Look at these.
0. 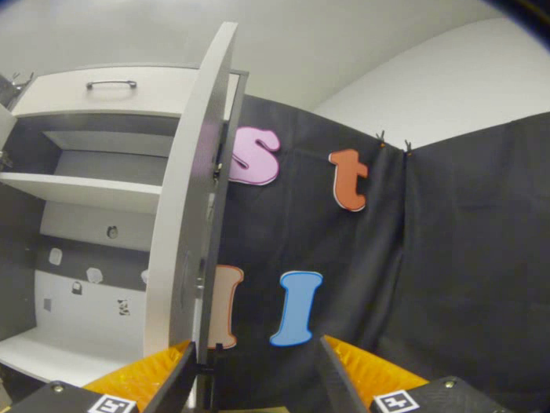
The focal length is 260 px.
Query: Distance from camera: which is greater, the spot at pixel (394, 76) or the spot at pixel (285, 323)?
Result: spot at pixel (394, 76)
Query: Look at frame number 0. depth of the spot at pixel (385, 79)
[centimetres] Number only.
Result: 146.8
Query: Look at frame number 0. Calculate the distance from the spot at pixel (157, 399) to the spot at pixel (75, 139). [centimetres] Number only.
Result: 69.9
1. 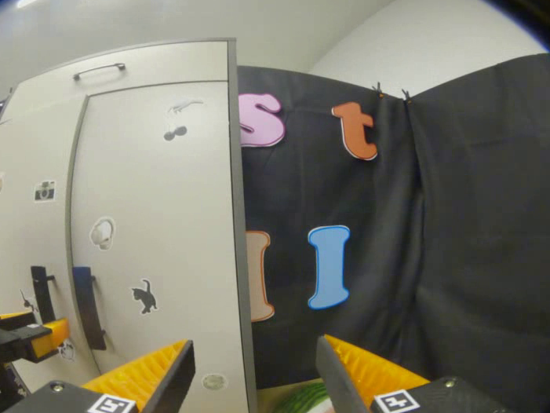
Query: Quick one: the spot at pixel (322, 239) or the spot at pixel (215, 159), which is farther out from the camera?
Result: spot at pixel (322, 239)
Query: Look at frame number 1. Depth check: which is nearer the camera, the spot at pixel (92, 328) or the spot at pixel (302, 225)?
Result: spot at pixel (92, 328)
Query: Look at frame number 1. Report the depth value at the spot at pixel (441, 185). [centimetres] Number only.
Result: 79.2
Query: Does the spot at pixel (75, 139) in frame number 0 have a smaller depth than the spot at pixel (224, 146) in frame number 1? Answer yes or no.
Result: No
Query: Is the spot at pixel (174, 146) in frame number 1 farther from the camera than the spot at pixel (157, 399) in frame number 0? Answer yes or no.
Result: Yes
